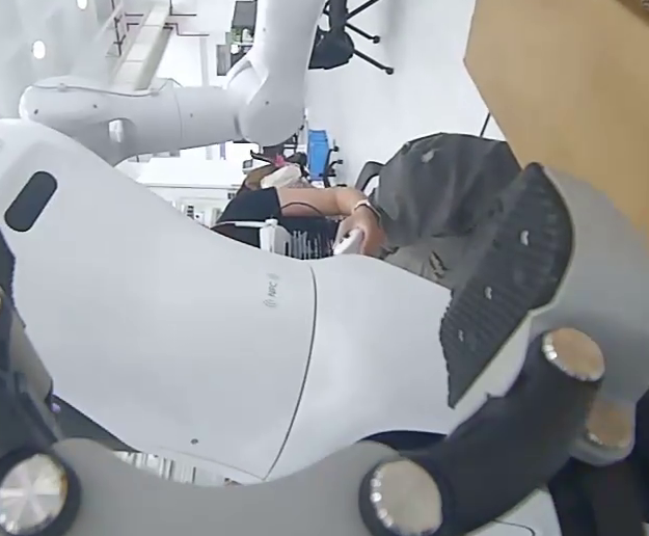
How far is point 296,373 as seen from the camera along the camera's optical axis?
43.9 cm

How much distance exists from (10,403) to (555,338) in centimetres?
7.8

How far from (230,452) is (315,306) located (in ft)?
0.457

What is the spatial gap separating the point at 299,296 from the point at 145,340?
0.466 ft

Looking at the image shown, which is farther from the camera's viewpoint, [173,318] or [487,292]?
[173,318]

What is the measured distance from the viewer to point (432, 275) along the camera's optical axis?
1.056m

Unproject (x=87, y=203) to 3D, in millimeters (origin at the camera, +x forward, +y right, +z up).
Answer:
(415, -210, 53)

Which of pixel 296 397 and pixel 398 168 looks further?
pixel 398 168

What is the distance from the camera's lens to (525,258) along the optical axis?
89mm

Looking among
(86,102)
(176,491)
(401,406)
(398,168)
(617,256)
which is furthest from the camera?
(398,168)

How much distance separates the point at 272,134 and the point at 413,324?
324 mm

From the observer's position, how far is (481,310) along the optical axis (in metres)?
0.095

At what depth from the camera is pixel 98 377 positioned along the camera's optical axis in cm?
38.6

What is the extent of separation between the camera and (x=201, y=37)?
564.1 cm

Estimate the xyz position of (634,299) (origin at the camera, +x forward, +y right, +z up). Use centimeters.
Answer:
(8.3, 4.7, -0.5)

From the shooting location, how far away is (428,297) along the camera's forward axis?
52.0 cm

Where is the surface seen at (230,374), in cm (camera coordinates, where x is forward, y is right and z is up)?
(42.3, -7.8, -8.7)

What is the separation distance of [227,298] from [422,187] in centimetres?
60.3

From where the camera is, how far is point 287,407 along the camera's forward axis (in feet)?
1.432

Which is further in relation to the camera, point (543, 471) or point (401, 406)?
point (401, 406)

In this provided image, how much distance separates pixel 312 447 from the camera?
0.446m

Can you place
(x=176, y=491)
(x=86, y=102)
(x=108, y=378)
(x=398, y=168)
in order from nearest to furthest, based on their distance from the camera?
1. (x=176, y=491)
2. (x=108, y=378)
3. (x=86, y=102)
4. (x=398, y=168)

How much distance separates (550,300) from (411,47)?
9.602 feet
